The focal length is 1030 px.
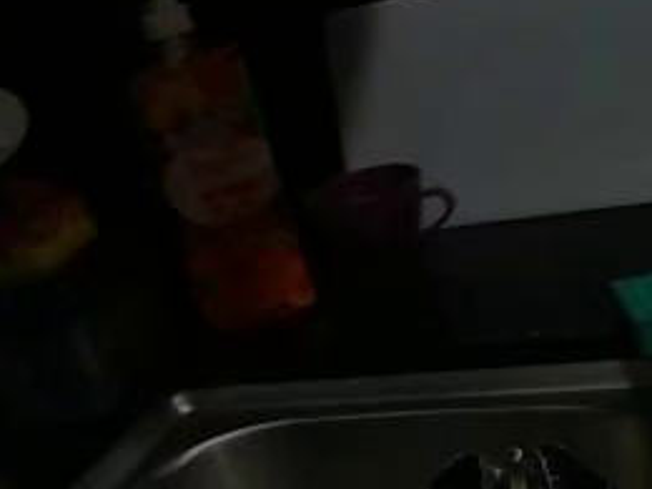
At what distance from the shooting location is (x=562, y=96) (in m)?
0.77

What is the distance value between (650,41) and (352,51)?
0.23 meters

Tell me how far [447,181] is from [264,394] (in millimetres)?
252

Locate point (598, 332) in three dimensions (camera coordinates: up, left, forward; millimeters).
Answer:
(-51, -162, 594)

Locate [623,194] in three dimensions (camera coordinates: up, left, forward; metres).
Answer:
(0.039, -0.224, 0.761)

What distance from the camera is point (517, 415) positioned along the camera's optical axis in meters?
0.59

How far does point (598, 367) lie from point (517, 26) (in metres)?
0.30

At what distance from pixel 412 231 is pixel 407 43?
15.1 centimetres

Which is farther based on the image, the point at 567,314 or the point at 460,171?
the point at 460,171

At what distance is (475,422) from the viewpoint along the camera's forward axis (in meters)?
0.61

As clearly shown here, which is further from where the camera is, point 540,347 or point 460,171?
point 460,171

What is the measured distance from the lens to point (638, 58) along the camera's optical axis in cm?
73.4

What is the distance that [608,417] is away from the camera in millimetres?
565

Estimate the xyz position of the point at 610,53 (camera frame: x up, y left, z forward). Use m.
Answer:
(0.138, -0.206, 0.741)

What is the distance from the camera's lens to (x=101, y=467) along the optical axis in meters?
0.63

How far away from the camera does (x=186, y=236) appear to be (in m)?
0.70

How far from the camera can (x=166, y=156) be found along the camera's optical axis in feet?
2.28

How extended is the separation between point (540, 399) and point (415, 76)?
1.050 ft

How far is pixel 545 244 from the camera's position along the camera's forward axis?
737mm

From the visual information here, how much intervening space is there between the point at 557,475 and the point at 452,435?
21.15 inches
